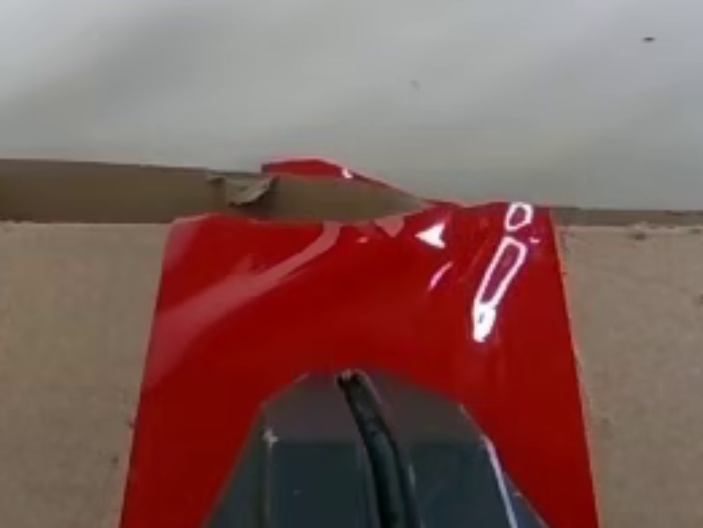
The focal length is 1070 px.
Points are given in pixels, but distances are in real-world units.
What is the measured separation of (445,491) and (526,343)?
46mm

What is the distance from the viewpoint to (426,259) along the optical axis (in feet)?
0.385

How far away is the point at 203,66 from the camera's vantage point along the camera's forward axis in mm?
272

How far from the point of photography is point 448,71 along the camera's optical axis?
0.881 feet

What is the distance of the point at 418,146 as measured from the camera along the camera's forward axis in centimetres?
25.1

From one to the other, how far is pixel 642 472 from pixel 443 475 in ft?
0.142

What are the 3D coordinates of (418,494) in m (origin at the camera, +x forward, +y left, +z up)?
(0.067, -0.004, -0.015)

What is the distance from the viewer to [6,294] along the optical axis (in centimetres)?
11.7

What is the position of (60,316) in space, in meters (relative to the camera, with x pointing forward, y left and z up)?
(0.114, 0.032, -0.006)

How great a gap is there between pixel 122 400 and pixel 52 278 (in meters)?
0.019

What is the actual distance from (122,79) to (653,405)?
0.631 ft

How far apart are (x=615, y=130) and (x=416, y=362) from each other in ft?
0.525

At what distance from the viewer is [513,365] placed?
11.0cm

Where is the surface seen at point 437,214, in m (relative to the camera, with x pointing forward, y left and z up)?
(0.125, -0.010, 0.006)

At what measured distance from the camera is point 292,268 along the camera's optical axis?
4.60 inches

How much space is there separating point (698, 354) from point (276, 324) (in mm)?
45

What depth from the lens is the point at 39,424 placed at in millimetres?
105

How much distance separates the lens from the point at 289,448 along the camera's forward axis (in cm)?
7.1
